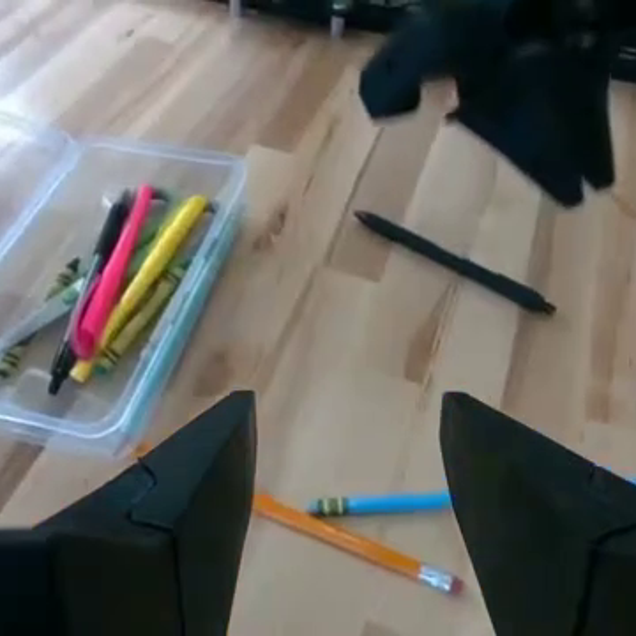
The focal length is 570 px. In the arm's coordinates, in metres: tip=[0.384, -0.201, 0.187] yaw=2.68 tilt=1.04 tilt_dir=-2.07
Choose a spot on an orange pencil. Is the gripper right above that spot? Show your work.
Orange pencil: at (271, 509)
Where the gripper would land: (307, 628)
Gap right in the picture ~ -0.017 m
Gap up in the picture ~ 0.051 m
Picture right, in the arm's axes = (cos(yaw), sin(yaw)) = (cos(2.68), sin(2.68)) = (-0.895, 0.445)
Picture up, in the arm's axes = (-sin(yaw), cos(yaw)) = (-0.445, -0.895)
Move = gap right * picture right + gap up * picture up = -0.017 * (-0.895, 0.445) + 0.051 * (-0.445, -0.895) = (-0.007, -0.053) m
New position = tip + move = (0.384, -0.201) + (-0.007, -0.053) = (0.377, -0.254) m
Distance to move = sqrt((-0.007)**2 + (-0.053)**2) = 0.053 m
Lined up (within 0.02 m)? 0.053 >= 0.02, so no
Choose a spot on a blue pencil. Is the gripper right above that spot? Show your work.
Blue pencil: at (408, 502)
Where the gripper would land: (307, 628)
Gap right in the picture ~ 0.049 m
Gap up in the picture ~ 0.054 m
Picture right, in the arm's axes = (cos(yaw), sin(yaw)) = (cos(2.68), sin(2.68)) = (-0.895, 0.445)
Picture up, in the arm's axes = (-sin(yaw), cos(yaw)) = (-0.445, -0.895)
Move = gap right * picture right + gap up * picture up = 0.049 * (-0.895, 0.445) + 0.054 * (-0.445, -0.895) = (-0.068, -0.027) m
New position = tip + move = (0.384, -0.201) + (-0.068, -0.027) = (0.316, -0.228) m
Distance to move = sqrt((-0.068)**2 + (-0.027)**2) = 0.073 m
Lined up (within 0.02 m)? 0.073 >= 0.02, so no
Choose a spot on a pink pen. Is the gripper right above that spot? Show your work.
Pink pen: at (106, 294)
Where the gripper would land: (307, 628)
Gap right in the picture ~ -0.117 m
Gap up in the picture ~ 0.167 m
Picture right, in the arm's axes = (cos(yaw), sin(yaw)) = (cos(2.68), sin(2.68)) = (-0.895, 0.445)
Picture up, in the arm's axes = (-sin(yaw), cos(yaw)) = (-0.445, -0.895)
Move = gap right * picture right + gap up * picture up = -0.117 * (-0.895, 0.445) + 0.167 * (-0.445, -0.895) = (0.030, -0.202) m
New position = tip + move = (0.384, -0.201) + (0.030, -0.202) = (0.414, -0.403) m
Distance to move = sqrt(0.030**2 + (-0.202)**2) = 0.204 m
Lined up (within 0.02 m)? 0.204 >= 0.02, so no
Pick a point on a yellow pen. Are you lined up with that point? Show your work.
Yellow pen: at (196, 204)
Where the gripper would land: (307, 628)
Gap right in the picture ~ -0.073 m
Gap up in the picture ~ 0.245 m
Picture right, in the arm's axes = (cos(yaw), sin(yaw)) = (cos(2.68), sin(2.68)) = (-0.895, 0.445)
Picture up, in the arm's axes = (-sin(yaw), cos(yaw)) = (-0.445, -0.895)
Move = gap right * picture right + gap up * picture up = -0.073 * (-0.895, 0.445) + 0.245 * (-0.445, -0.895) = (-0.044, -0.252) m
New position = tip + move = (0.384, -0.201) + (-0.044, -0.252) = (0.340, -0.453) m
Distance to move = sqrt((-0.044)**2 + (-0.252)**2) = 0.256 m
Lined up (within 0.02 m)? 0.256 >= 0.02, so no
